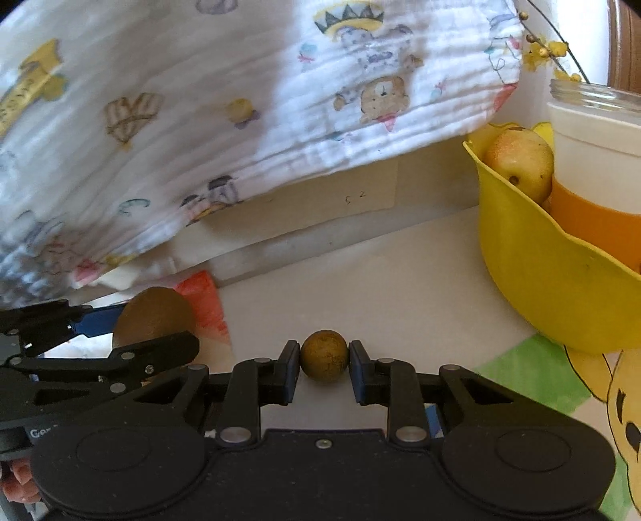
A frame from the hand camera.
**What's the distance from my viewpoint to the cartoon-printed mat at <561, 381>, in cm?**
13.7

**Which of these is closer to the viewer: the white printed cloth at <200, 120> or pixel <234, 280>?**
white printed cloth at <200, 120>

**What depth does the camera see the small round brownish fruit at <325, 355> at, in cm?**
13.1

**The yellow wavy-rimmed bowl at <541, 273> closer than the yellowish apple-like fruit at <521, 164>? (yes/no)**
Yes.

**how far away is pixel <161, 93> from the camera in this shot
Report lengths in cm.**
11.4

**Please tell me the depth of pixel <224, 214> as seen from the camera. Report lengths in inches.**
7.3

